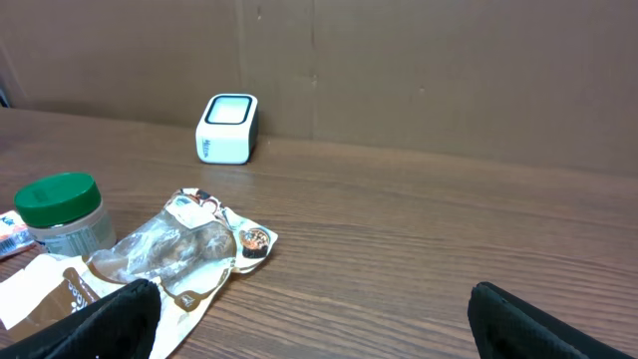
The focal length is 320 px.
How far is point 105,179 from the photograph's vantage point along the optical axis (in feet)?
1.656

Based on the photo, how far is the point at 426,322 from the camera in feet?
0.944

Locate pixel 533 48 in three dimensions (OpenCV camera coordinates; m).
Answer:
(0.329, -0.196, 0.483)

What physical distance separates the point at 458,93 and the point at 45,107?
96.9 centimetres

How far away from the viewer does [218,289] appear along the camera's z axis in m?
0.307

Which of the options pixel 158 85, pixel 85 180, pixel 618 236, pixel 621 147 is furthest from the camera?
pixel 158 85

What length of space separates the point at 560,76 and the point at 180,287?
1.956ft

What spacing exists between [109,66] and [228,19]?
322mm

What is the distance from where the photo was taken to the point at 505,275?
33.8 centimetres

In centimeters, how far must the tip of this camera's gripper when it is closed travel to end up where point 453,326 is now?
24.5

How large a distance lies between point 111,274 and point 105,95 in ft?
2.048

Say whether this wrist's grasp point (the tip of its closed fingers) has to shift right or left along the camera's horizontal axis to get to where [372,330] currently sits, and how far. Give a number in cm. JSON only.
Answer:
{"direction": "right", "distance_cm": 4.9}

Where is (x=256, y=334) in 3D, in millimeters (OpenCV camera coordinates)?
(-51, 134, 276)

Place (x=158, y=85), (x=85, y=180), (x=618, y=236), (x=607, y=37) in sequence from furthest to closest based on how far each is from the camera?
1. (x=158, y=85)
2. (x=607, y=37)
3. (x=618, y=236)
4. (x=85, y=180)

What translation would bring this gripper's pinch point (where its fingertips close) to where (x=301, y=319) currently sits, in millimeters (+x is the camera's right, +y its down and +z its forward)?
(-13, 92, 195)

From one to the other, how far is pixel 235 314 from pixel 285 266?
0.239 ft

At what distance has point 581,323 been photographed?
0.288 m

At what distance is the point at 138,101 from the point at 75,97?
0.610 ft

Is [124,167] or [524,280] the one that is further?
[124,167]

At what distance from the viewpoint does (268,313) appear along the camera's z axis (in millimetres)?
294

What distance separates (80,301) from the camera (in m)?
0.257

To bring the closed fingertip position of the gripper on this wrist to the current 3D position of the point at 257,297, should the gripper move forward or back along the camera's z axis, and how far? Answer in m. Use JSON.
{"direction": "forward", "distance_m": 0.215}

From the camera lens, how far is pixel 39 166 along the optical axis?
539 mm

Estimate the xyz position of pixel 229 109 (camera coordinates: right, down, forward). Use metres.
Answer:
(-0.150, -0.120, 0.562)

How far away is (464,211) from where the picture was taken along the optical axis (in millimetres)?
437

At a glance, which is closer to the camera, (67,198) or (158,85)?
(67,198)
